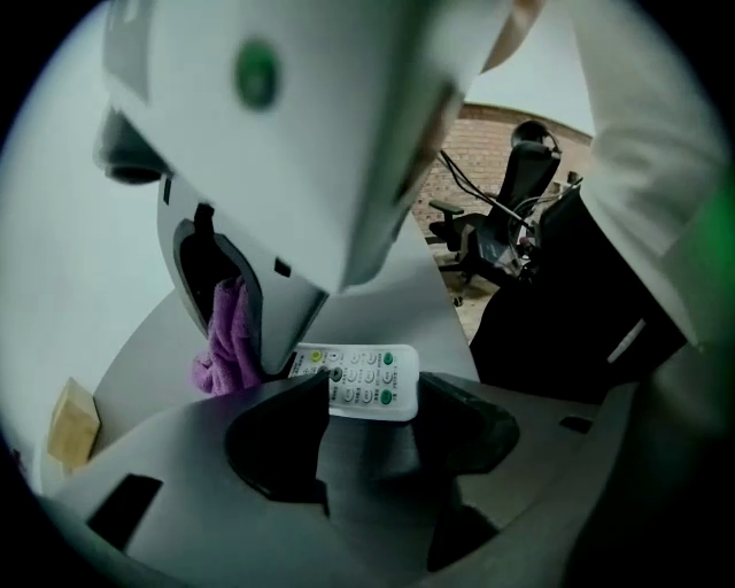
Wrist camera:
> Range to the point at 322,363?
about 117 millimeters
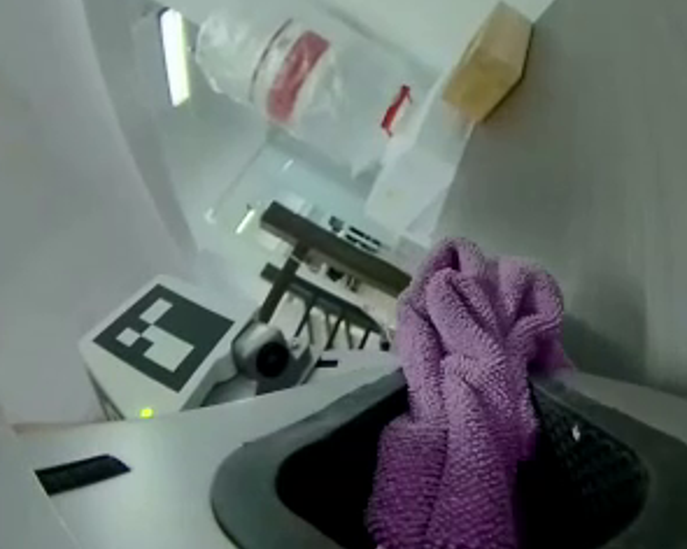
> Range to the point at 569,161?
about 207 millimeters
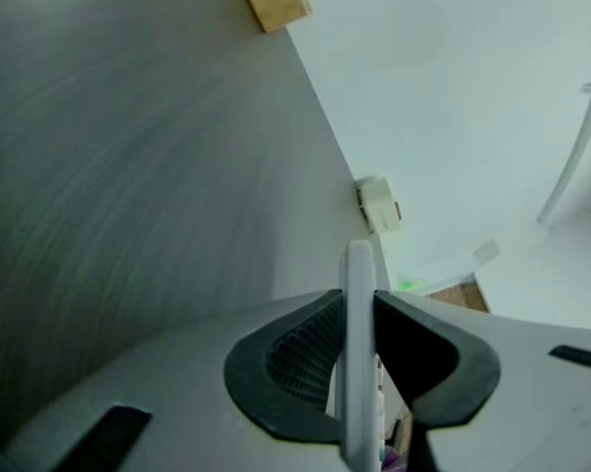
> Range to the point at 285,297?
about 187 millimeters
